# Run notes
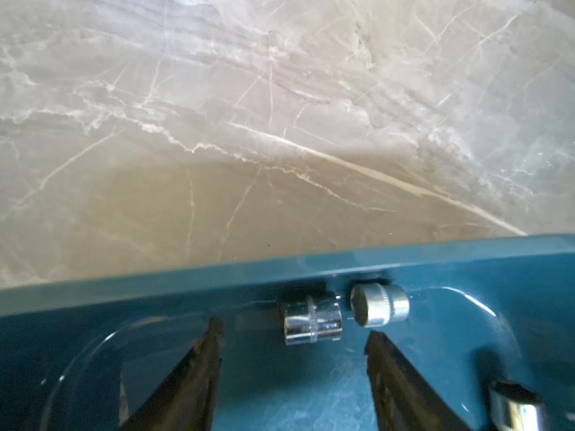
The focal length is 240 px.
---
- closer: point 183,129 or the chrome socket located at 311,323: The chrome socket located at 311,323.
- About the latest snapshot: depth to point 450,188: 0.142 m.
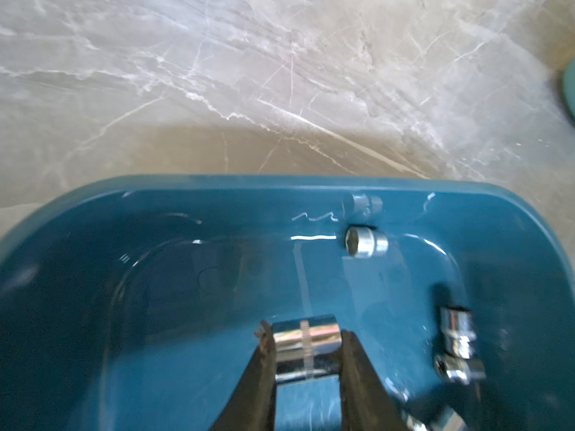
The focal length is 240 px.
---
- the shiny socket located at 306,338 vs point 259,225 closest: The shiny socket located at 306,338.
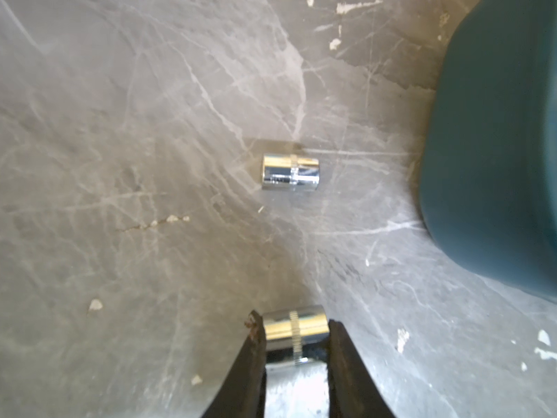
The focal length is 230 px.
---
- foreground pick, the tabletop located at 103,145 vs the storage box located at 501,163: The storage box.
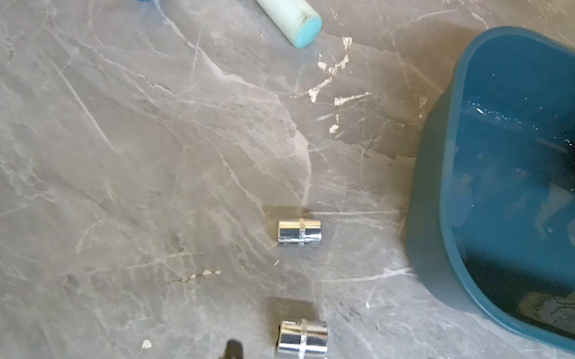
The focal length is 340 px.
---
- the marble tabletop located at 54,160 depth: 0.199 m.
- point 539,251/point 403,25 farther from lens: Point 403,25.
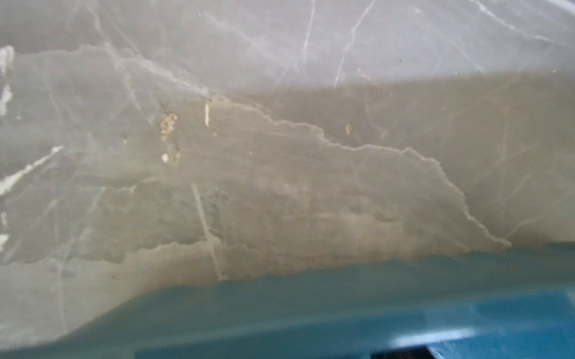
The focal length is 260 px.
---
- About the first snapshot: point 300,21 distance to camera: 0.155 m.
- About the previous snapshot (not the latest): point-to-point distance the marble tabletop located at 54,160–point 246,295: 0.124 m.
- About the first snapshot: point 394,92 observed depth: 0.149 m.
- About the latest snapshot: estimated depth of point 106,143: 0.103 m.
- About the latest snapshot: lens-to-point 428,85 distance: 0.103 m.
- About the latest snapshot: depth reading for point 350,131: 0.103 m.
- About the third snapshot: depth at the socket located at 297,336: 0.084 m.
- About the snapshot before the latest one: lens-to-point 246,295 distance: 0.188 m.
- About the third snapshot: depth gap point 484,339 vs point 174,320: 0.020 m.
